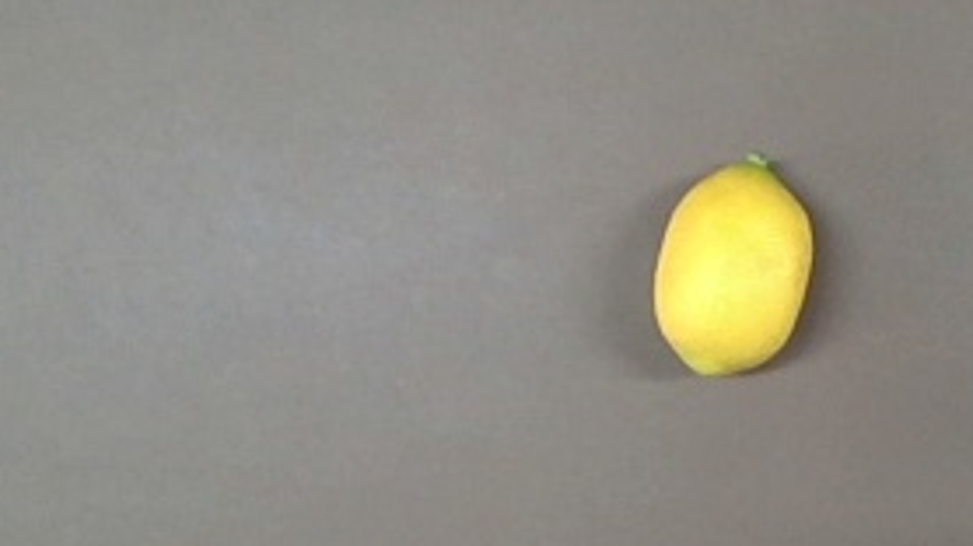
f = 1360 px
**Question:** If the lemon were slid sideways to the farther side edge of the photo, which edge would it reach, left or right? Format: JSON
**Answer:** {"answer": "left"}

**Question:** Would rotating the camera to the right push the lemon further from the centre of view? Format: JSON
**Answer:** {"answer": "no"}

